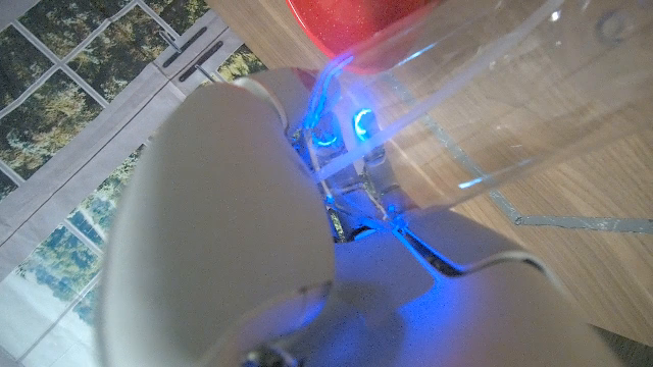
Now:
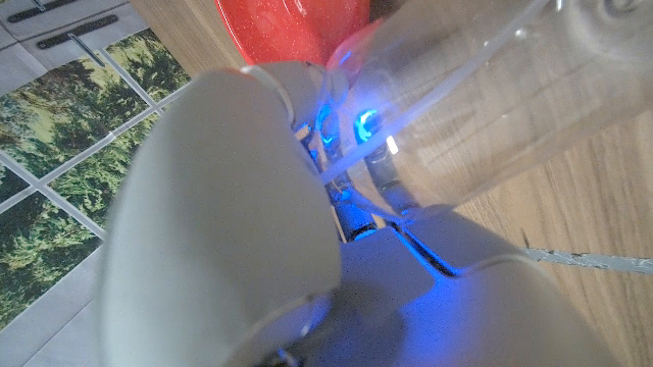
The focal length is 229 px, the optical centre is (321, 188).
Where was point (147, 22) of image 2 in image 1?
[242, 39]
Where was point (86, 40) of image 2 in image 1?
[205, 66]
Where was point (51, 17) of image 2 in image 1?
[185, 56]
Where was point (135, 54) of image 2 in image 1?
[236, 69]
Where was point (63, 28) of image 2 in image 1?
[192, 61]
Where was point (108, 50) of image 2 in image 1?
[219, 70]
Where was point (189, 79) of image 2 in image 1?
hidden
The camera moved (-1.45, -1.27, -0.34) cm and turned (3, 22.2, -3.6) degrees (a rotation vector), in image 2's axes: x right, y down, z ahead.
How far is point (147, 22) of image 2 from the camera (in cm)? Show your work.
Same point in image 1: (242, 39)
Lens distortion: small, but non-square pixels can throw off triangulation
Estimated depth ≈ 43.2 cm
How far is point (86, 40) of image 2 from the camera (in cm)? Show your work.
Same point in image 1: (205, 66)
Lens distortion: small, but non-square pixels can throw off triangulation
Estimated depth ≈ 39.0 cm
